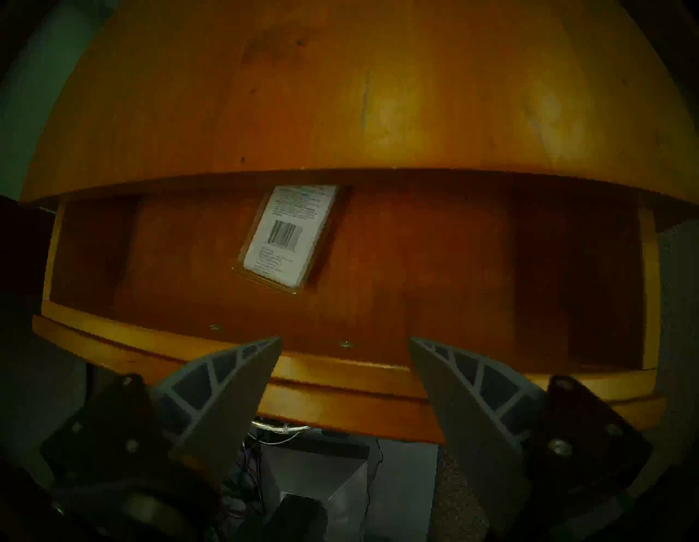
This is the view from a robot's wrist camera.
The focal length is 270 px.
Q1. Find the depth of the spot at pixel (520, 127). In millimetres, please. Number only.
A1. 103

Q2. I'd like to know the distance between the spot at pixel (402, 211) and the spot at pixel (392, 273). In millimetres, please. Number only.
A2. 50

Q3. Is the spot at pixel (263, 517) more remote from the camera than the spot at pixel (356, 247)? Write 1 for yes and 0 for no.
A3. 1

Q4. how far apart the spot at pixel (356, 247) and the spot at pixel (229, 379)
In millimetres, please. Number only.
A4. 149

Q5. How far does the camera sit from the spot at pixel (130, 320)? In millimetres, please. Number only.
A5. 240

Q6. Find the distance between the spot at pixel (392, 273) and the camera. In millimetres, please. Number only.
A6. 204

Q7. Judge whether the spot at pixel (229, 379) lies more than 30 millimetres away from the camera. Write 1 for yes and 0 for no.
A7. 1

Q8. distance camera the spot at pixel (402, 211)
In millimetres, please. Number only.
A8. 210

